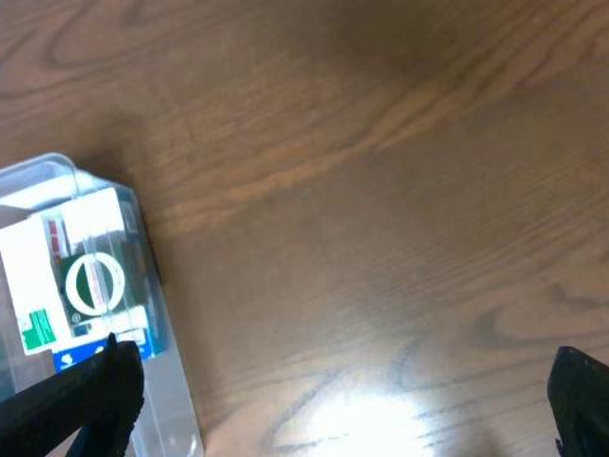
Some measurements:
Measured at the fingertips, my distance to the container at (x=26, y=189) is 0.41 m.
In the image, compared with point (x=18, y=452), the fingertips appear higher.
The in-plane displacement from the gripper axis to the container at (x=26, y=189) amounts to 0.30 m left and 0.05 m down.
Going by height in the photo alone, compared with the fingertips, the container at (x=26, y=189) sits higher.
